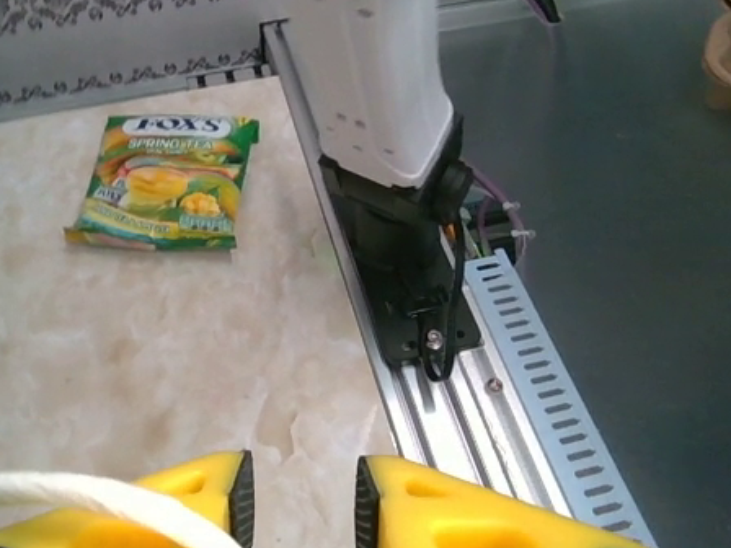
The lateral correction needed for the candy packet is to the left.
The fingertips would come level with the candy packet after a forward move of 420 mm.
